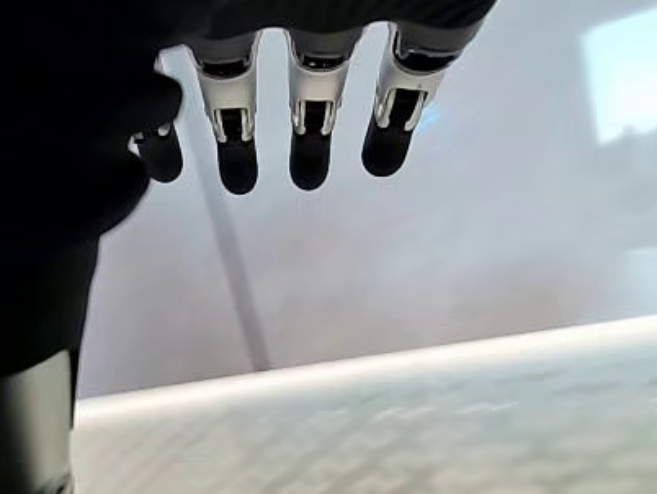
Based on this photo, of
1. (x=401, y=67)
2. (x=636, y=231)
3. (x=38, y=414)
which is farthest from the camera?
(x=636, y=231)

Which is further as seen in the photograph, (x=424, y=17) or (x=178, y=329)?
(x=178, y=329)

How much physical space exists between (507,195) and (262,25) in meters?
0.46

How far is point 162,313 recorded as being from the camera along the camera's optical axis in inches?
23.62

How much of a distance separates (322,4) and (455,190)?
45.7 centimetres

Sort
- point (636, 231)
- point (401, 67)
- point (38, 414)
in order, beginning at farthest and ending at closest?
point (636, 231) → point (401, 67) → point (38, 414)

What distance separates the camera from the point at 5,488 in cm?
7.1

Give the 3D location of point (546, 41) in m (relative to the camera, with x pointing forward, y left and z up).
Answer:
(0.498, -0.184, 0.174)

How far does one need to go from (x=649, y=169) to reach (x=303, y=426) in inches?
16.31

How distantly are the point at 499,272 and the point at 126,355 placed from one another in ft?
1.44

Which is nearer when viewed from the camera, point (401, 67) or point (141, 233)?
point (401, 67)

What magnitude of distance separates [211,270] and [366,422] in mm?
399

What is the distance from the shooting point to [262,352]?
577 millimetres

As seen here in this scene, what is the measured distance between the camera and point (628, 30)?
1.596ft

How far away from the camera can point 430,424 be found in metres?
0.22

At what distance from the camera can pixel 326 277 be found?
1.827 feet

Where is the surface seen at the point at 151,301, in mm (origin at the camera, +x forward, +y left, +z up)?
(603, 217, -66)

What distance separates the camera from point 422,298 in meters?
0.54

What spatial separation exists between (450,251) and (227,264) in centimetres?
23.8

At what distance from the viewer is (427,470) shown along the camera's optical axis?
21.8cm

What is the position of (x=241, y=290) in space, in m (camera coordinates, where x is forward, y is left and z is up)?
(0.578, 0.100, -0.049)

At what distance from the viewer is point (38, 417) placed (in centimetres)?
7.0
